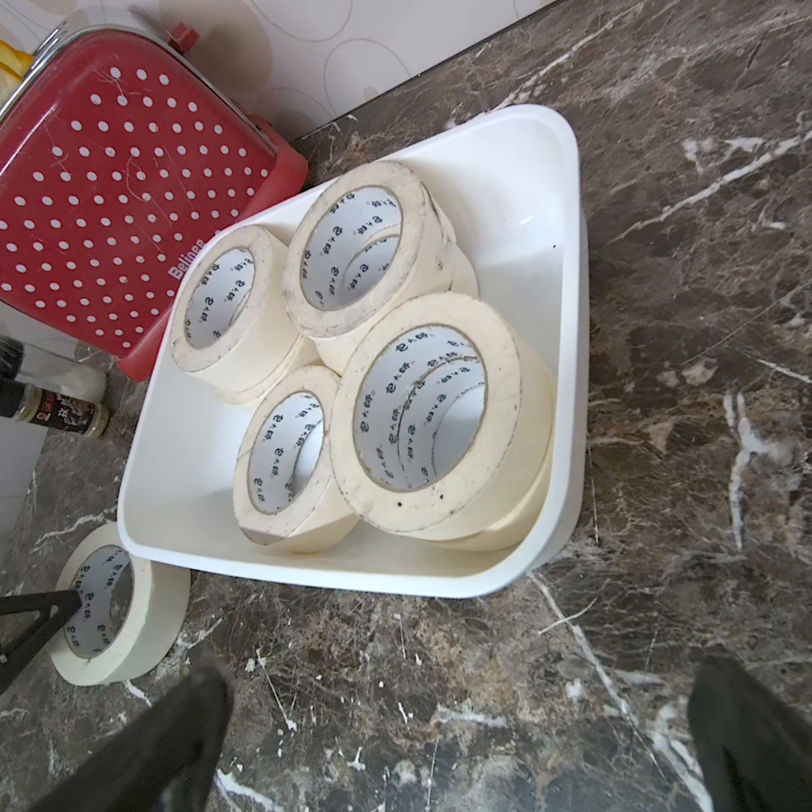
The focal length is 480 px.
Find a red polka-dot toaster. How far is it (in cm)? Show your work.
Position in the image: (120, 163)
Edge pixels: (17, 308), (202, 77)
Apparent span = sqrt((202 - 17)**2 + (308 - 77)**2) = 296 px
Physical span ~ 24.3 cm
Depth = focal length * physical span / apparent span = 480 * 24.3 / 296 = 39.4 cm
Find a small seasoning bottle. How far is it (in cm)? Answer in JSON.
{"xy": [10, 399], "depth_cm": 49.5}
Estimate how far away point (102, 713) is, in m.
0.41
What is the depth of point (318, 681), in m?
0.31
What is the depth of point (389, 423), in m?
0.28
